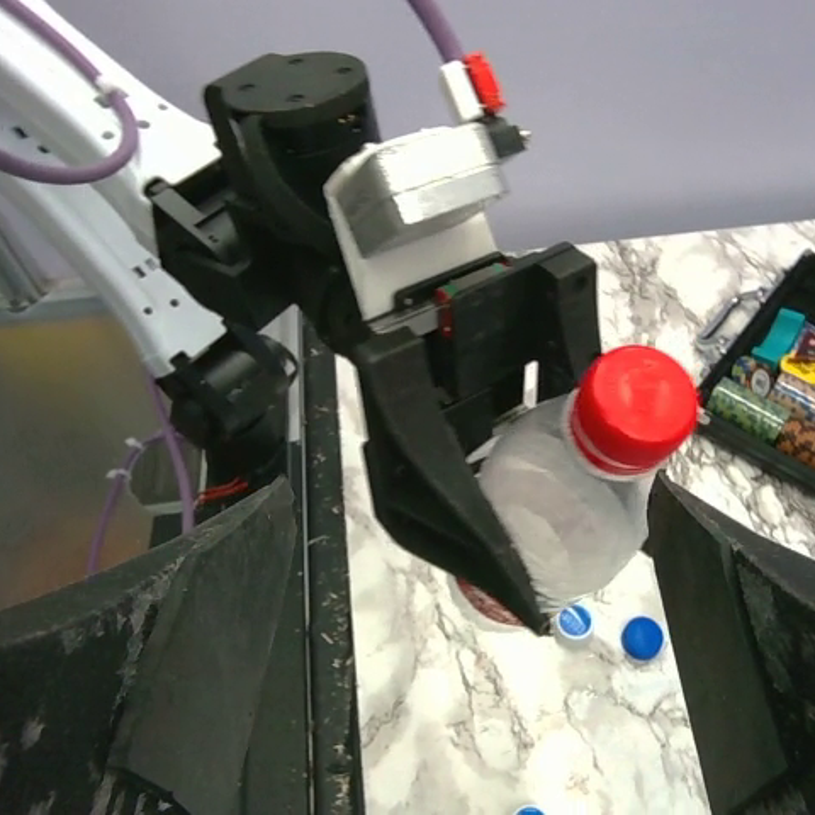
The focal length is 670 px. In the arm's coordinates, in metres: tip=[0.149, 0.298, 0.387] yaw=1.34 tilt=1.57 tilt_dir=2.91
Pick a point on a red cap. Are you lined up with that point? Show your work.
Red cap: pixel (635, 408)
Going straight down, the gripper lands at: (464, 807)
Error right in the picture ≈ 0.042 m
Error up in the picture ≈ 0.028 m
Picture right, in the arm's axes = (cos(yaw), sin(yaw)) = (cos(1.34), sin(1.34)) = (0.229, 0.973)
Picture up, in the arm's axes = (-sin(yaw), cos(yaw)) = (-0.973, 0.229)
Move = error right · picture right + error up · picture up = 0.042 · (0.229, 0.973) + 0.028 · (-0.973, 0.229) = (-0.018, 0.047) m
Target = tip + move = (0.149, 0.298) + (-0.018, 0.047) = (0.131, 0.345) m
Length of the move = √((-0.018)² + 0.047²) = 0.050 m
Lined up (within 0.02 m)? 0.050 ≥ 0.02, so no
